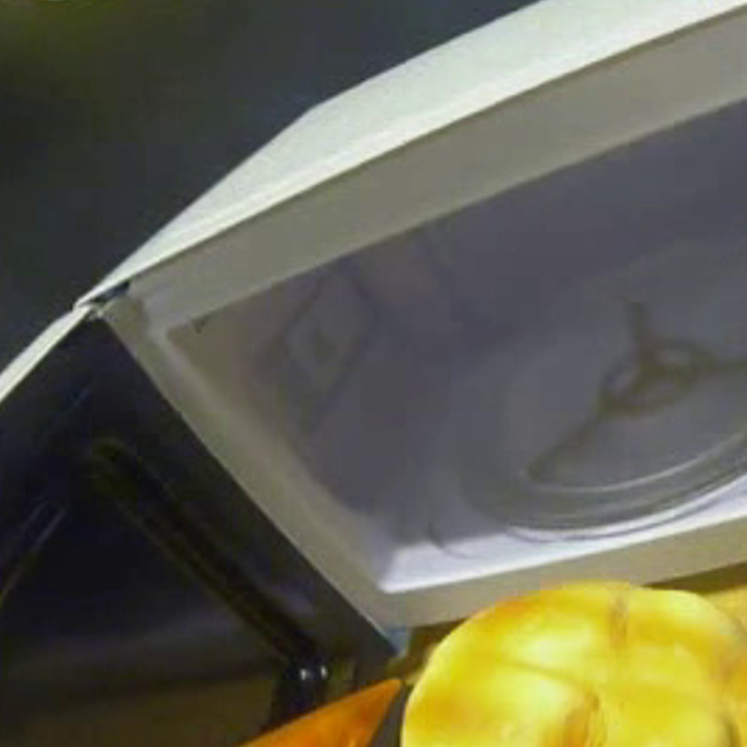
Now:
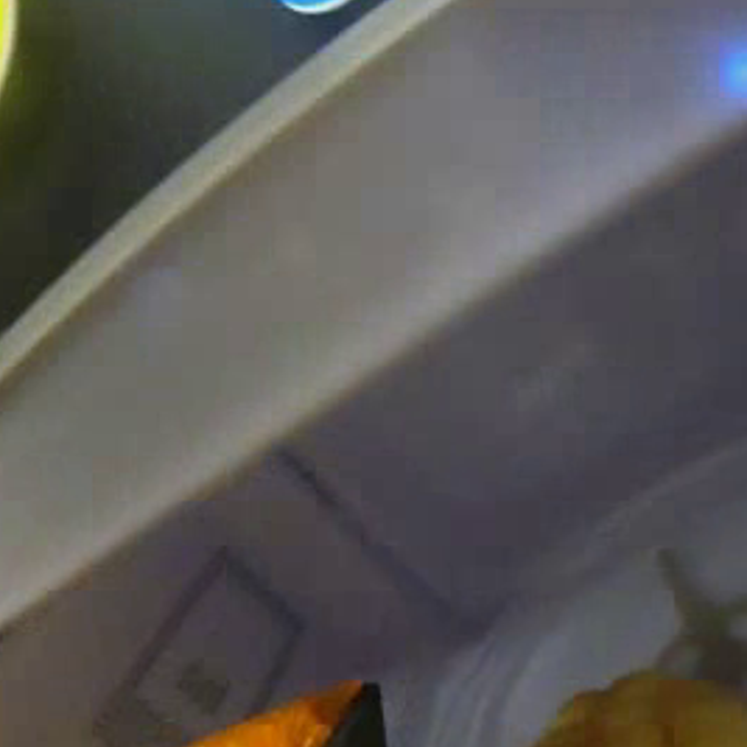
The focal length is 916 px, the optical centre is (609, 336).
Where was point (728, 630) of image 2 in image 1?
[657, 357]
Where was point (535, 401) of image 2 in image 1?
[560, 186]
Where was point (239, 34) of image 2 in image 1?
out of view
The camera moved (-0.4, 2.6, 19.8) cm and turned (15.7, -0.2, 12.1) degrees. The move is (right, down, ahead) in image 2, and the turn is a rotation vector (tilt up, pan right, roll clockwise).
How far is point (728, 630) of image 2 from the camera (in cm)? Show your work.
In image 1: (657, 357)
Lens distortion: too large to triangulate
Estimated depth ~ 27.7 cm
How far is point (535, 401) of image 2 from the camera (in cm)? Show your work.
In image 1: (560, 186)
Lens distortion: too large to triangulate
Estimated depth ~ 35.7 cm
